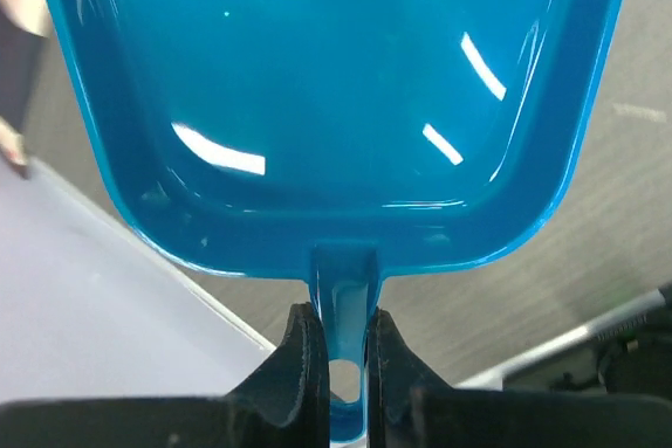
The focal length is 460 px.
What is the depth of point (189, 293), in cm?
40.2
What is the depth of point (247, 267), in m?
0.12
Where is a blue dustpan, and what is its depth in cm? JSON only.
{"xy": [340, 133], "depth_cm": 12.7}
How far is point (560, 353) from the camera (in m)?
0.32
